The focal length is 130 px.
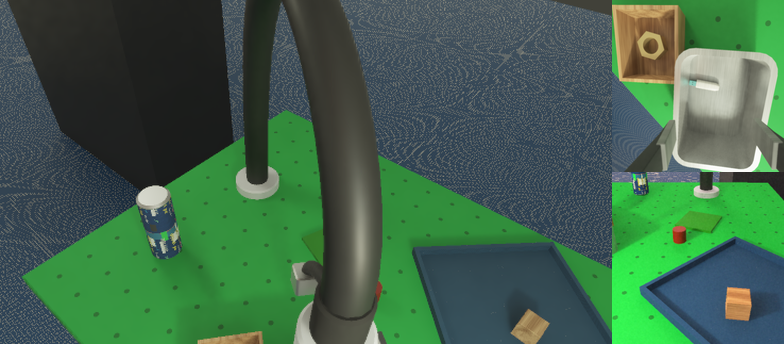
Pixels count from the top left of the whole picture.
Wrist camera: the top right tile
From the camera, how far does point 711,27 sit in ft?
0.707

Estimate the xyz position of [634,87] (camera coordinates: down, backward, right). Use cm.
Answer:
(0.3, -25.1, -12.0)

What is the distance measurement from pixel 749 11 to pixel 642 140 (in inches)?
53.46

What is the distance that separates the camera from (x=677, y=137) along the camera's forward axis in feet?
0.579

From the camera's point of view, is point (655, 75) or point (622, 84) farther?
point (622, 84)

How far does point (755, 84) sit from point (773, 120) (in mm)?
95

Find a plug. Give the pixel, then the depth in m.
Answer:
[704,85], 0.224 m

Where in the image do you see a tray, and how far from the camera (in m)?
[634, 28], 0.222 m

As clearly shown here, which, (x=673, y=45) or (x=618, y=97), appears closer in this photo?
(x=673, y=45)

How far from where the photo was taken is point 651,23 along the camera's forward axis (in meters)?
0.220

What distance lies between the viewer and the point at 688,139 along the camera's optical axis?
0.755 ft

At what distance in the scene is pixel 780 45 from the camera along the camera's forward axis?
0.694 ft

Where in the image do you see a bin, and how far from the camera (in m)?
(723, 111), 0.242 m

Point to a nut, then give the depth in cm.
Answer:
(645,44), 21.6 cm

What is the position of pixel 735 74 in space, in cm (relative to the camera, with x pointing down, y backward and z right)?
(-2.0, -22.5, 6.3)

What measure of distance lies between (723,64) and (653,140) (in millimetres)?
165

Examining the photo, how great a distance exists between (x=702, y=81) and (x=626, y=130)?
1.288 m

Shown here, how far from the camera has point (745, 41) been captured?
21.5 centimetres

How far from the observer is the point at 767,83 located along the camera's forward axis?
0.154m

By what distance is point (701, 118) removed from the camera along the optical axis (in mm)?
249

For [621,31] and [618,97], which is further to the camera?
[618,97]
